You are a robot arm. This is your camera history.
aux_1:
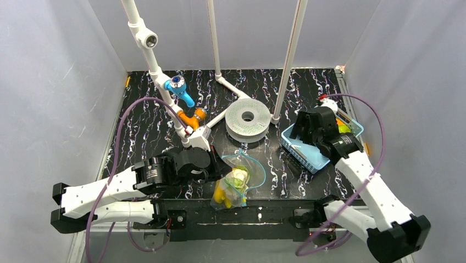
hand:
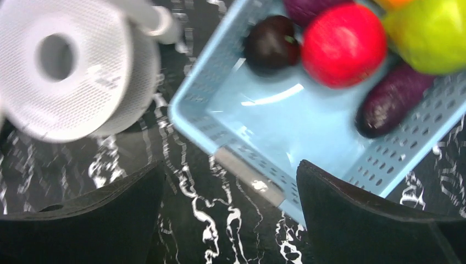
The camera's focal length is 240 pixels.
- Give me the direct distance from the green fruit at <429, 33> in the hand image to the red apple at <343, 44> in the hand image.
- about 61 mm
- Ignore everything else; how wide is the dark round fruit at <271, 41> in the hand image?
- about 52 mm
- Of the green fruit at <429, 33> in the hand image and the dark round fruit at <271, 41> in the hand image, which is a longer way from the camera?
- the dark round fruit
